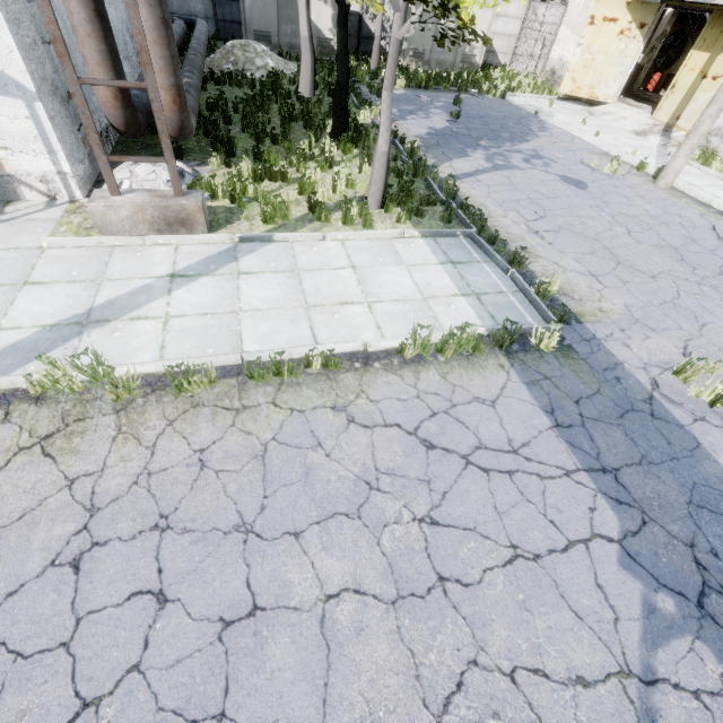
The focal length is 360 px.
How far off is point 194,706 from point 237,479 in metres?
1.67

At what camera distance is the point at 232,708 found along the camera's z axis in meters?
2.55

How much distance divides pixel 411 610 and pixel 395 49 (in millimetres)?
8401

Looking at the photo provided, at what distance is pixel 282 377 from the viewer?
15.2 feet

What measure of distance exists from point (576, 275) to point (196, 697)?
8349 millimetres

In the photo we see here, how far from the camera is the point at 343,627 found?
9.66 feet

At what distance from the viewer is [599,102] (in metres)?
20.1

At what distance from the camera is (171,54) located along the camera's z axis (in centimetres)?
632

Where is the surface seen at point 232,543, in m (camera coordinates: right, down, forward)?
(-1.17, 1.65, 3.27)

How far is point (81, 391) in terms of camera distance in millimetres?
4176

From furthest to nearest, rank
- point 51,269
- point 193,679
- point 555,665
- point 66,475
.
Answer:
1. point 51,269
2. point 66,475
3. point 555,665
4. point 193,679

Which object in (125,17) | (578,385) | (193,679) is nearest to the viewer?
(193,679)

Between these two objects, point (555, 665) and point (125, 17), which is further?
point (125, 17)

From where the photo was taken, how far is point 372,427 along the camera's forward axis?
428cm

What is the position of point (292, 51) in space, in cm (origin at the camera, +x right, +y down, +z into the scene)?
(-388, -1730, 2017)

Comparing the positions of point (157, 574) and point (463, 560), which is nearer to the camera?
point (157, 574)

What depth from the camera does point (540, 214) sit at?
9102 millimetres

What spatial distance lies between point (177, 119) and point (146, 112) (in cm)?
150

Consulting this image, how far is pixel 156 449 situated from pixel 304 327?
95.5 inches

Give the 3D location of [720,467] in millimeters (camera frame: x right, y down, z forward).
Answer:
(4414, 1300, 4449)

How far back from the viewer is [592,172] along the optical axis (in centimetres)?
1209

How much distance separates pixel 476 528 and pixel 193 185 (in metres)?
8.20

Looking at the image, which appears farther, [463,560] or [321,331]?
[321,331]
